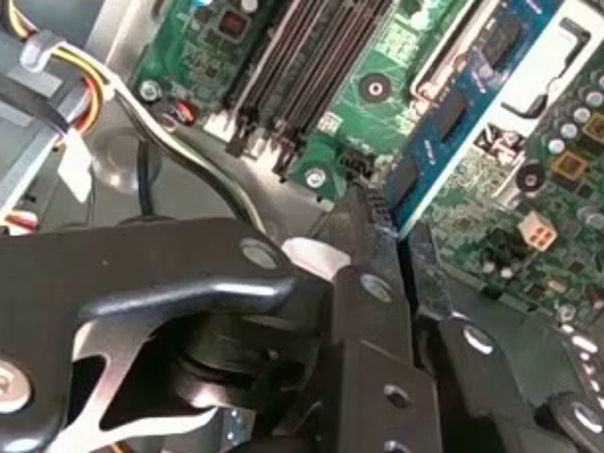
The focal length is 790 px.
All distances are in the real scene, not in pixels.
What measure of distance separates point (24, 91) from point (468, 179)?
0.562 ft

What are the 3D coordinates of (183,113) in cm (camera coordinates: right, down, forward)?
(-4.4, -4.1, 29.5)

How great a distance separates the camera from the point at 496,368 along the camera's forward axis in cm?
12.1

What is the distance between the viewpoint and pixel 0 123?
239 mm

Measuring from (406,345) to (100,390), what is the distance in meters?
0.045

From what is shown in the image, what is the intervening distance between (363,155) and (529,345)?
0.115m

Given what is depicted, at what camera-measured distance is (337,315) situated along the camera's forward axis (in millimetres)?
117

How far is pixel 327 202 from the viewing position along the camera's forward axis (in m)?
0.335

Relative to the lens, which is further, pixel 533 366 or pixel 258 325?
pixel 533 366

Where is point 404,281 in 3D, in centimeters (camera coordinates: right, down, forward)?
(1.9, 1.0, 14.6)

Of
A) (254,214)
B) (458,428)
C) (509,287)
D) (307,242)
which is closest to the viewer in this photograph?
(458,428)

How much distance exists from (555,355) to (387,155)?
122mm

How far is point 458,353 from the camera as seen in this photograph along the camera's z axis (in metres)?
0.121

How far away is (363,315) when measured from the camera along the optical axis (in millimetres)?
121

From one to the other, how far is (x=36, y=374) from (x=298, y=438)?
0.031 metres

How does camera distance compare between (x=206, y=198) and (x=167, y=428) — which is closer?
(x=167, y=428)

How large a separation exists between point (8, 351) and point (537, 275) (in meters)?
0.295

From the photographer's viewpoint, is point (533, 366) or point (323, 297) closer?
point (323, 297)

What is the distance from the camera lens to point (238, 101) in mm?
283

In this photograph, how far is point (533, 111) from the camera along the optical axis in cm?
29.9

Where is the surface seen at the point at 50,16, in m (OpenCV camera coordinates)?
(-0.094, -0.078, 0.303)

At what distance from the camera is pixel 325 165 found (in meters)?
0.318

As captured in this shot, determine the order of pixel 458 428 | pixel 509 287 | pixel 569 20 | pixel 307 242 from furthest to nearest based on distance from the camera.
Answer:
pixel 509 287
pixel 569 20
pixel 307 242
pixel 458 428
